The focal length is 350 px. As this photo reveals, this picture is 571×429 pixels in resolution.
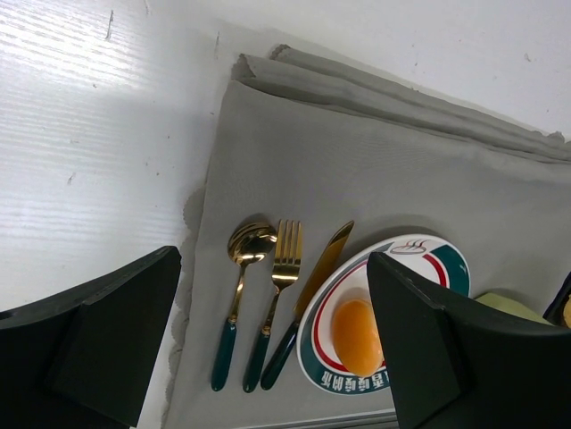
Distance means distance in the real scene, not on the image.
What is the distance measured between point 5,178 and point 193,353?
19.3 cm

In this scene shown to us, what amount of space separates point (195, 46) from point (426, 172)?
0.21 m

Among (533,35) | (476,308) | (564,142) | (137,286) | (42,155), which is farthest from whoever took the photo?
(564,142)

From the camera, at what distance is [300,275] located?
32.1 cm

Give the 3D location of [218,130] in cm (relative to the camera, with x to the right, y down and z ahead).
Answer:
(-4.3, -5.6, 22.4)

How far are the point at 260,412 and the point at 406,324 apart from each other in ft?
1.09

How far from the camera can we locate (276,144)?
247 millimetres

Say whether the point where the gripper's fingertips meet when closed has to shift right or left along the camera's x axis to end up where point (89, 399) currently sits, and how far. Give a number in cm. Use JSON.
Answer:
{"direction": "left", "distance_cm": 4.0}

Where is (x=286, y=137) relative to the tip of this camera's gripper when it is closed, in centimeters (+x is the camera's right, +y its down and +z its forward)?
(0.7, -7.3, 9.4)

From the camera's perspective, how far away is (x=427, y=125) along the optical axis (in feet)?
0.92

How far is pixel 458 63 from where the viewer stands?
291mm

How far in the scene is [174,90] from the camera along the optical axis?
0.23 metres

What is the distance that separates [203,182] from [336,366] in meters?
0.25

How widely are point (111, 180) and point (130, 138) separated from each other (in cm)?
3.3

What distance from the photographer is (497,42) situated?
29.5 cm

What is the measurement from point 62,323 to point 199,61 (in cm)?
20.4

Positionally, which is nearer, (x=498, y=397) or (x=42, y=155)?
(x=498, y=397)

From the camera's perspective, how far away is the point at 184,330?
29.8 centimetres

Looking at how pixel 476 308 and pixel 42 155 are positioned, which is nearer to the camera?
pixel 476 308

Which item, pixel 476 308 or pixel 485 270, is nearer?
pixel 476 308

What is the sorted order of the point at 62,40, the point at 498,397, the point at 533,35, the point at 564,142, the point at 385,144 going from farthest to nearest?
the point at 564,142 > the point at 533,35 > the point at 385,144 > the point at 62,40 > the point at 498,397

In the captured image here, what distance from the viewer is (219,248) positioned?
0.898ft

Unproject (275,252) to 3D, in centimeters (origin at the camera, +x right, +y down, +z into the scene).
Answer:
(-0.8, 2.9, 29.1)

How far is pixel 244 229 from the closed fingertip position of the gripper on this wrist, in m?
0.12

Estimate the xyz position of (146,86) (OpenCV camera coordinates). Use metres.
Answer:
(-0.090, -0.086, 0.227)

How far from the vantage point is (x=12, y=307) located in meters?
0.26

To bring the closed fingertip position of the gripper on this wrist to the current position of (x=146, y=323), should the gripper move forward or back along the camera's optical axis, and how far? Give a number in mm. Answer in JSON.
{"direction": "back", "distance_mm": 34}
